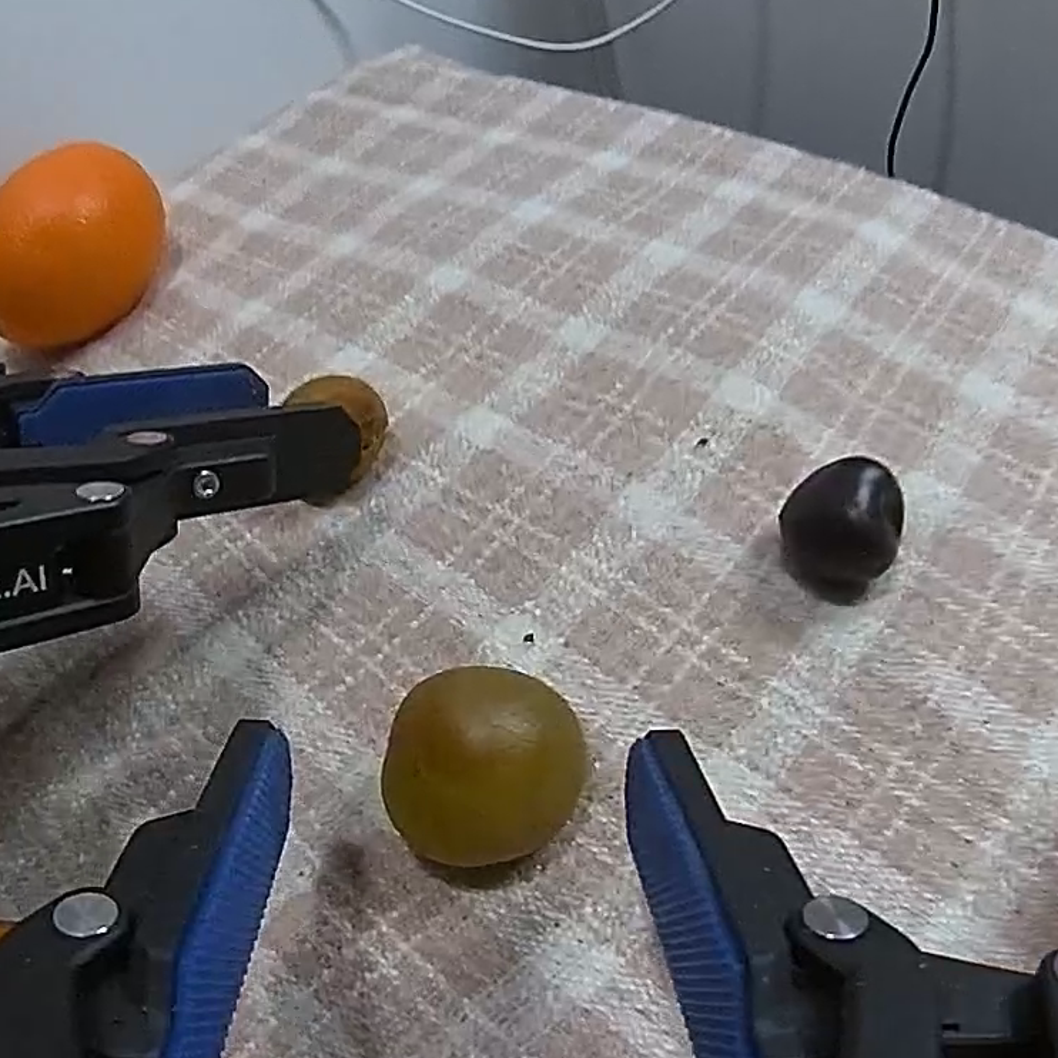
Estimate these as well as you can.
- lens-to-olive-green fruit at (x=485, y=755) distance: 5 inches
